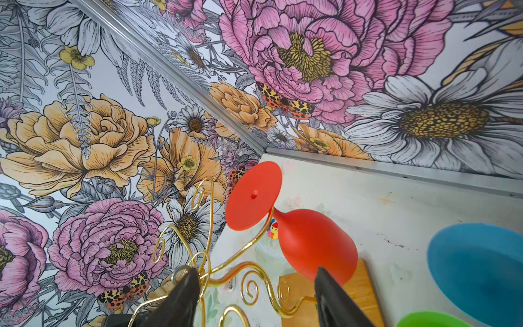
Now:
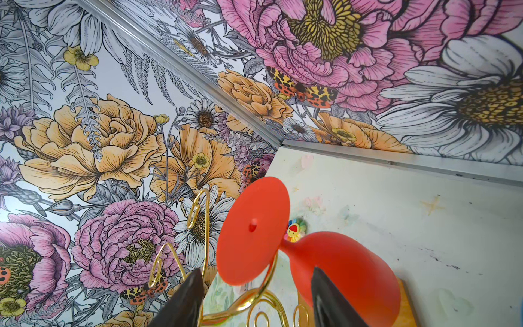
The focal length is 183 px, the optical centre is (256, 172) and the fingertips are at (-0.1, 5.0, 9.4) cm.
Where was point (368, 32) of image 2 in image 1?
[336, 64]
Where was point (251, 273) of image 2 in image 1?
[253, 220]
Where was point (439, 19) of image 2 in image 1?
[380, 62]
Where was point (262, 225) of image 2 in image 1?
[261, 194]
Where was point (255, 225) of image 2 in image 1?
[255, 195]
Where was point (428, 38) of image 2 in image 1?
[375, 73]
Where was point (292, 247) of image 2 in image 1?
[281, 215]
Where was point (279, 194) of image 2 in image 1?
[275, 174]
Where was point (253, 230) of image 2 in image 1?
[254, 197]
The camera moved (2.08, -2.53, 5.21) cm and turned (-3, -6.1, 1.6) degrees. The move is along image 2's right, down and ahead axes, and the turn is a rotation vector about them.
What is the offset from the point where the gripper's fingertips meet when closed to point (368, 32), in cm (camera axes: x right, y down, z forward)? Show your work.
Same point in image 1: (336, 64)
Lens distortion: small
Without the rotation = (336, 64) rotated by (3, 6.1, -1.6) degrees = (360, 41)
Shift in y = 41 - 32 = 9 px, too small to triangulate
Depth by eye: about 21.3 cm
Right of the camera: about 13.1 cm
Down from the camera: about -15.3 cm
Offset = (right, down, depth) - fingertips = (13.1, -15.3, 21.3) - (-0.1, 5.0, 9.4) = (13.2, -20.3, 11.9) cm
Between the fingers? no
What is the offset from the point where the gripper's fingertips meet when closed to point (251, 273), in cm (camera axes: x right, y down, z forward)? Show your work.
Same point in image 1: (253, 220)
Lens distortion: small
Without the rotation = (253, 220) rotated by (3, 6.1, -1.6) degrees = (274, 210)
Shift in y = 210 - 273 = -63 px
Pixels from centre = 210 - 172 = 38 px
Depth = (focal length * move down - pixels from centre * move ahead) / shift = (183 * (-2.53) - 38 * 5.21) / (-63) = (-462.99 - 197.98) / (-63) = -660.97 / (-63) = 10.5 cm
Right of the camera: about -0.2 cm
Down from the camera: about 5.4 cm
Offset = (right, down, depth) - fingertips = (-0.2, 5.4, 10.5) - (-0.1, 5.0, 9.4) = (-0.1, 0.4, 1.1) cm
Between the fingers? maybe
